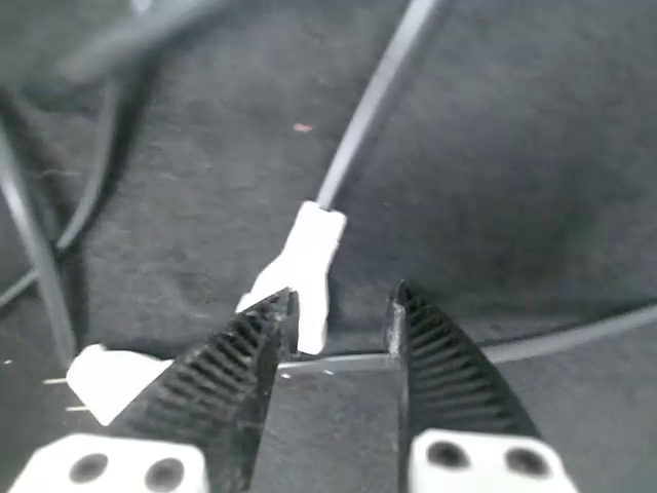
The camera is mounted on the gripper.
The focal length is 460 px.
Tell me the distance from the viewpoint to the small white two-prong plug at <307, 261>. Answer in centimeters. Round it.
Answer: 12 centimeters
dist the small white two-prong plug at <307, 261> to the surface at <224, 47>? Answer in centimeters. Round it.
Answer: 5 centimeters
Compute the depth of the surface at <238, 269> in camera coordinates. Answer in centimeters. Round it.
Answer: 12 centimeters
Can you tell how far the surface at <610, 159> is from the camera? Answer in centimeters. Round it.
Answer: 10 centimeters
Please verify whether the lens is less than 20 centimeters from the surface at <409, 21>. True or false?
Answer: true
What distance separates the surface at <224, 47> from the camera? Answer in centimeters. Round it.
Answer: 9 centimeters
